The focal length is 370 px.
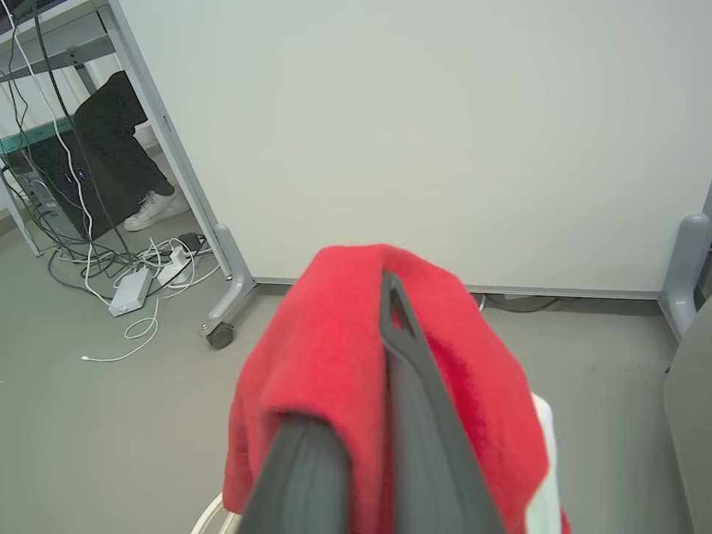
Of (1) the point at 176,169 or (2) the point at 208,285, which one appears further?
(2) the point at 208,285

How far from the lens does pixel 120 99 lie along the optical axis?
1398 millimetres

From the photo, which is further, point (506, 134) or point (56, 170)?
point (56, 170)

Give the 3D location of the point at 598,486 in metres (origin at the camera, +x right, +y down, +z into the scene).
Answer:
(0.342, 0.311, 0.484)

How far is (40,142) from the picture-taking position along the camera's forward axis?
53.98 inches

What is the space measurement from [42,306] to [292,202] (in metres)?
1.13

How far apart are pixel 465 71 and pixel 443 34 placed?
61 millimetres

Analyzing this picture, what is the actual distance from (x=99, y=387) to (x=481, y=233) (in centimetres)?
96.0

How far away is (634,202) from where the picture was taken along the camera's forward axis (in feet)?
1.84

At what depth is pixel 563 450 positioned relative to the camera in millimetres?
532

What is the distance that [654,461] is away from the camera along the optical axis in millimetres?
488

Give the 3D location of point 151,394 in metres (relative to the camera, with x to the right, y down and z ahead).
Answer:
(-0.461, 0.289, 0.833)

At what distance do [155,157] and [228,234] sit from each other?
1.02 meters

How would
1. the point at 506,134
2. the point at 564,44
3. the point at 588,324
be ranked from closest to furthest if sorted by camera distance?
the point at 564,44 → the point at 506,134 → the point at 588,324

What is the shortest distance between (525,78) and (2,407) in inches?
54.24

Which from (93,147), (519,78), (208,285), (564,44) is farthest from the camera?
(93,147)

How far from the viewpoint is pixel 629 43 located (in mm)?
446

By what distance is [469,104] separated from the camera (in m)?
0.56

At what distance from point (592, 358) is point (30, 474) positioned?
3.728ft

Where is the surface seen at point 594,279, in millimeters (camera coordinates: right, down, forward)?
(458, 23, 668)

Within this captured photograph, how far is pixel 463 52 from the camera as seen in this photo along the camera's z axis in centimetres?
52.2

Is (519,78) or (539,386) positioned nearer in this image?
(519,78)

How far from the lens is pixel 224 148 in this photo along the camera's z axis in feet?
2.55
